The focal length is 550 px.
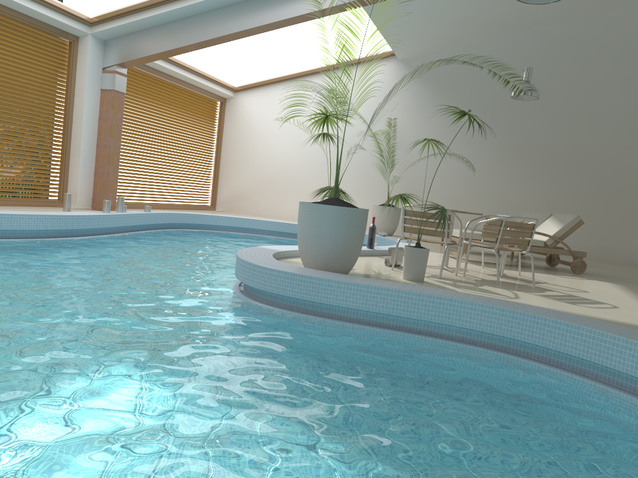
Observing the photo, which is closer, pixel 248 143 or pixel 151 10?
pixel 151 10

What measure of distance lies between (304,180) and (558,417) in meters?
11.7

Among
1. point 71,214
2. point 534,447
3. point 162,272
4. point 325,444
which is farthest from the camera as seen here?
point 71,214

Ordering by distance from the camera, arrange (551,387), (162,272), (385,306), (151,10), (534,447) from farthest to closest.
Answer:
(151,10)
(162,272)
(385,306)
(551,387)
(534,447)

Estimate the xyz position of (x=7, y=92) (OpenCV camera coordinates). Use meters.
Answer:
(-4.92, -2.32, 8.74)

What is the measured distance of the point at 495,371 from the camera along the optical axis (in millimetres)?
3477

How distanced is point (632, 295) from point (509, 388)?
3.80 meters

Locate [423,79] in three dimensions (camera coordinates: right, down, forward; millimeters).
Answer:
(2474, -3751, 13019)

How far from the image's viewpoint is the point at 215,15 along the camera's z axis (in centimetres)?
920

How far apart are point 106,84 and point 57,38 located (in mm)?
1059

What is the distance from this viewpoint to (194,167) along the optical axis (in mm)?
14147

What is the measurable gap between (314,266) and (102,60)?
7.14 m

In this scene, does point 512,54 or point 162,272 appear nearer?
point 162,272

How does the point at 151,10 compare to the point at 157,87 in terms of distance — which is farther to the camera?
the point at 157,87

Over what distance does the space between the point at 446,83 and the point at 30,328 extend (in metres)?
11.4

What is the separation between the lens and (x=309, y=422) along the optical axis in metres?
2.38

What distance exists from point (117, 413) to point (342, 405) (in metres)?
1.01

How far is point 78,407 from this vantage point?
228 centimetres

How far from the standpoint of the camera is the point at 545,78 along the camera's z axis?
12.2m

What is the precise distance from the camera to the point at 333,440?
2.24m

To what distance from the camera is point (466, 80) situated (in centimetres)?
1271

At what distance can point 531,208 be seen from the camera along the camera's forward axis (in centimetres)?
1236

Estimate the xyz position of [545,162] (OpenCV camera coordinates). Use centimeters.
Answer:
(502, -170, 1224)
